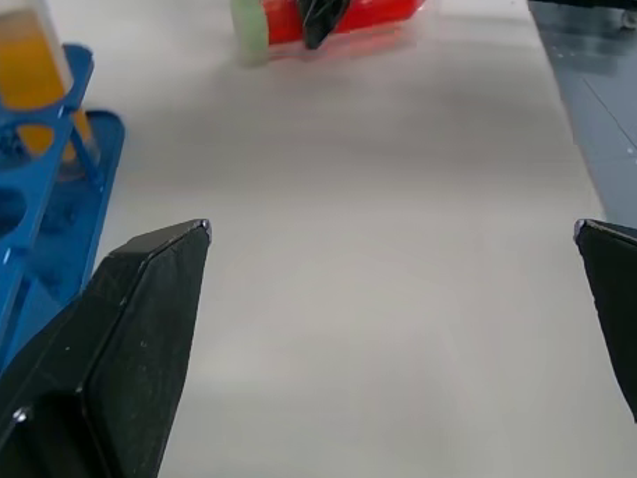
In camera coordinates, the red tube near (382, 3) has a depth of 301 mm.
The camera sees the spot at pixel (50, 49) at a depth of 206 mm.
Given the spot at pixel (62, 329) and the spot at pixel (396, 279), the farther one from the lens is the spot at pixel (396, 279).
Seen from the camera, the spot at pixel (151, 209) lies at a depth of 243 mm.
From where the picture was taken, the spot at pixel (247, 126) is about 275 mm away.
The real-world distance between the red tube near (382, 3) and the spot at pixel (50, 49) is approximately 177 mm.
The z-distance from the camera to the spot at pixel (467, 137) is 263 mm.
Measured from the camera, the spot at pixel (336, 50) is 314 mm away.
